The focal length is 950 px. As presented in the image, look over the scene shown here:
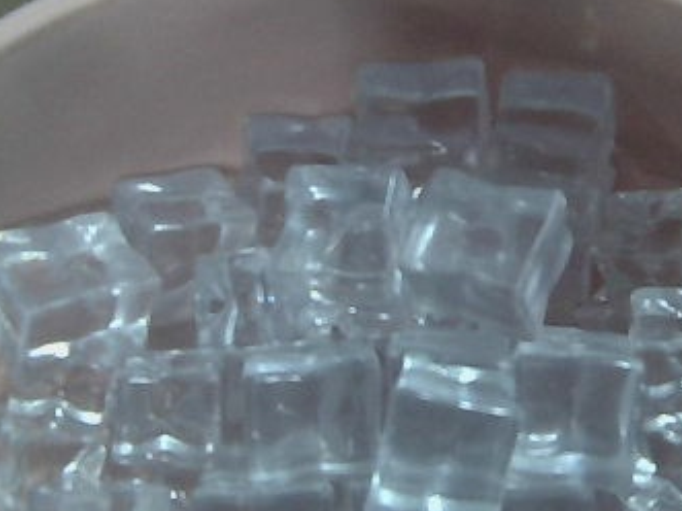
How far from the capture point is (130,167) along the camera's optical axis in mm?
184

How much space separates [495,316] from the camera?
0.542ft

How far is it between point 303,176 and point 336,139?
14mm

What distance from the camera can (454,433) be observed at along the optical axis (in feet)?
0.549

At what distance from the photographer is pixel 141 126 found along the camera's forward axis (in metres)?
0.174

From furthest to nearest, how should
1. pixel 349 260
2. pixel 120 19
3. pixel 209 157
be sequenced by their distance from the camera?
pixel 209 157 > pixel 349 260 > pixel 120 19

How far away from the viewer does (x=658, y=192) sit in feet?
0.582

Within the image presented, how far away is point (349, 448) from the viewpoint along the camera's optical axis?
171 mm

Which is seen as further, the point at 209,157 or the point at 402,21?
the point at 209,157

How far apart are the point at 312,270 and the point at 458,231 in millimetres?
27

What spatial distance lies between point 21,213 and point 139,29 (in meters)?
0.047

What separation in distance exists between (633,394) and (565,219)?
3.4cm

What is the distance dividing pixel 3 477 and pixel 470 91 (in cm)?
11.5

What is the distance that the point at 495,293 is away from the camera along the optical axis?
0.539 feet

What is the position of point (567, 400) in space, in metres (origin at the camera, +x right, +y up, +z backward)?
(0.040, -0.026, -0.167)

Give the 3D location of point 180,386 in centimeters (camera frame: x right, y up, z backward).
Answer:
(-2.9, -2.4, -18.2)

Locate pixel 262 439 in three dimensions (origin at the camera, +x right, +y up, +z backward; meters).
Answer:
(-0.014, -0.033, -0.175)

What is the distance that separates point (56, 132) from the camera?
160 millimetres

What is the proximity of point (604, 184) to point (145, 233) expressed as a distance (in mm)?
87

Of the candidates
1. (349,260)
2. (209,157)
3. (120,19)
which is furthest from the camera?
(209,157)

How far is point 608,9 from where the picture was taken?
0.140m

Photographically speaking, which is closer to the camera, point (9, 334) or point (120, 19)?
point (120, 19)

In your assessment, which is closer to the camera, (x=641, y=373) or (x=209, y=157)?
(x=641, y=373)
